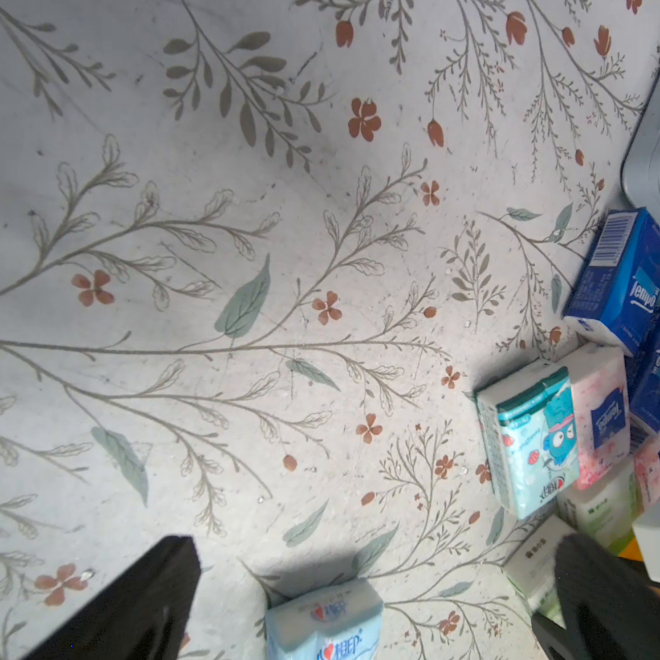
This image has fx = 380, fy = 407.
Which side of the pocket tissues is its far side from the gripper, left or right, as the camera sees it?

right

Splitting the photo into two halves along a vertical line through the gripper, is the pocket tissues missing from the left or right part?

left

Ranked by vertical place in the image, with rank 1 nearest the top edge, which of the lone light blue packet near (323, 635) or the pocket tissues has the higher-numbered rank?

the lone light blue packet

